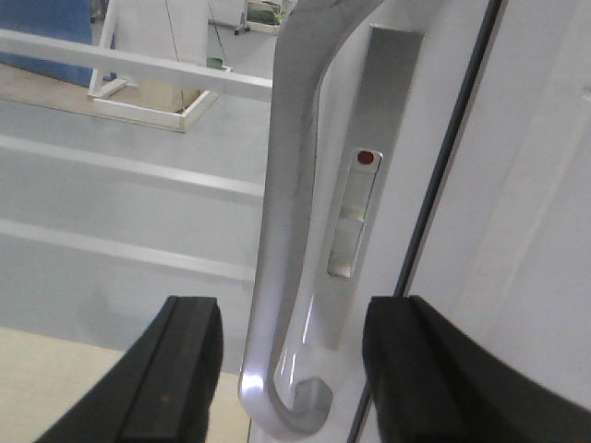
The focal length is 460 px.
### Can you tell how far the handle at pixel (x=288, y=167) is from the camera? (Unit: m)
0.219 metres

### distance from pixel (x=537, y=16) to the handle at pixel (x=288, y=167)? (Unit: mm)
141 millimetres

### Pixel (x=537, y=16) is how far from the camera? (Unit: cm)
22.4 centimetres

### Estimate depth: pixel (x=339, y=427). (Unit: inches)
14.9 inches

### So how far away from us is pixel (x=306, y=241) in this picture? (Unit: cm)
24.8 centimetres

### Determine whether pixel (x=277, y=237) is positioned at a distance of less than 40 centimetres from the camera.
yes

